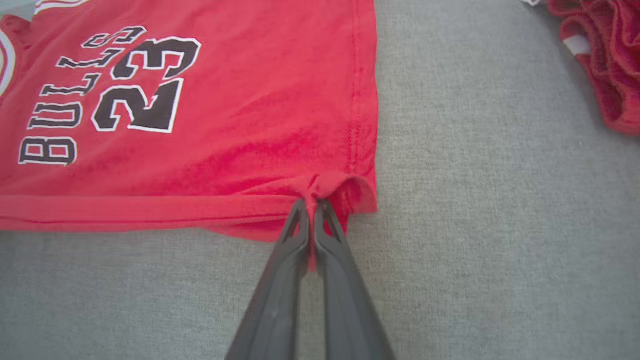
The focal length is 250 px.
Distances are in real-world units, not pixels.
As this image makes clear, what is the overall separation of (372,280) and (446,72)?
0.506 ft

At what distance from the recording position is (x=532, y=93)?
0.16 meters

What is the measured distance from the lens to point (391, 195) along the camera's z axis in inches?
5.91

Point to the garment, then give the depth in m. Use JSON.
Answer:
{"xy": [249, 100], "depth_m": 0.178}

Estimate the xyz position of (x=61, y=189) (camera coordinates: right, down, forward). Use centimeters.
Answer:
(-19.2, -0.6, 17.4)

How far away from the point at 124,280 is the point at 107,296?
16 mm

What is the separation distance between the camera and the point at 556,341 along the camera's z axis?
12.1 cm

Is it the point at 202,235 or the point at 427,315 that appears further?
the point at 202,235

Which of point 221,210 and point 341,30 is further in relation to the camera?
point 341,30

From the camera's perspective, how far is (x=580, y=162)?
144 mm

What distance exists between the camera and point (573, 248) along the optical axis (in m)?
0.13

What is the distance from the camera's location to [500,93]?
0.16m

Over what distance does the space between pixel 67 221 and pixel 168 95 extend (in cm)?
11.1

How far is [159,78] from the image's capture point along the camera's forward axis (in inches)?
7.72

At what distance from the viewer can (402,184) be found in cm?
15.1

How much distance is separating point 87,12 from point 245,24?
200 millimetres

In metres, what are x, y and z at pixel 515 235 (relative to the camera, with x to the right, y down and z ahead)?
(0.112, 0.022, 0.137)

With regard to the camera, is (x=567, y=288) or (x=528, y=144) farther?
(x=528, y=144)
